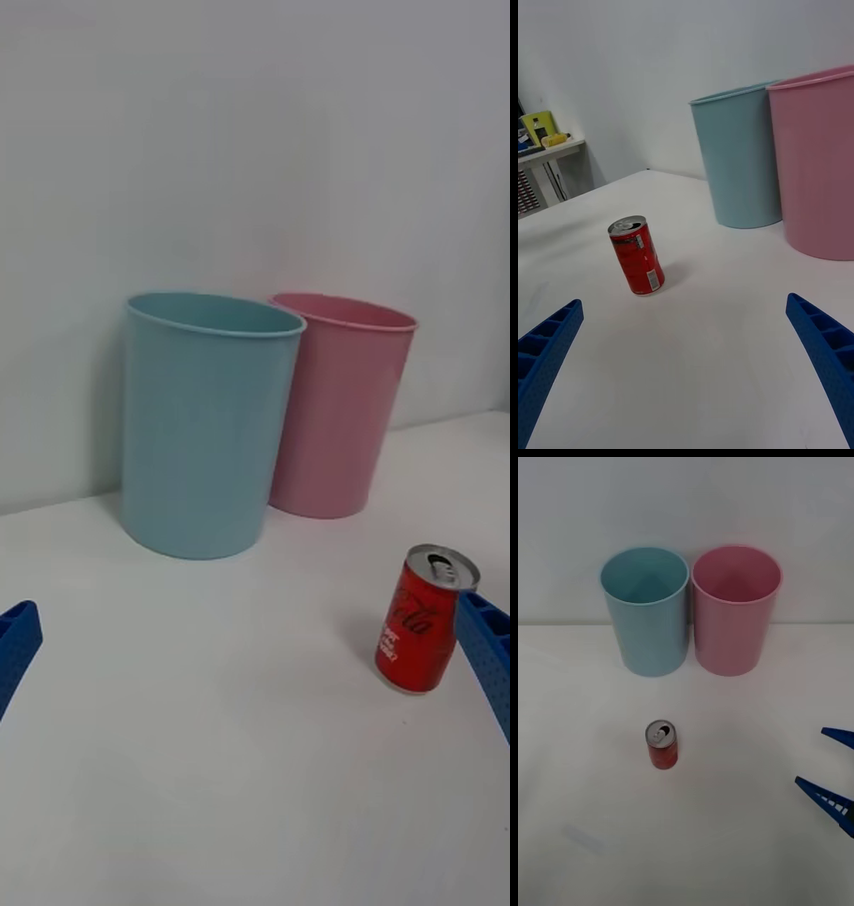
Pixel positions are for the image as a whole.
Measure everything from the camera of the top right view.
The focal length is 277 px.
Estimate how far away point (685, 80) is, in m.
0.696
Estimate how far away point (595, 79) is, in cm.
114.2
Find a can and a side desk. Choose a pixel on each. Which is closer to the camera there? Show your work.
Can: pixel (637, 255), depth ≈ 35.5 cm
Side desk: pixel (547, 150), depth ≈ 158.2 cm
Comparison: 35.5 < 158.2
Closer: can
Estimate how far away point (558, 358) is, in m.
0.116
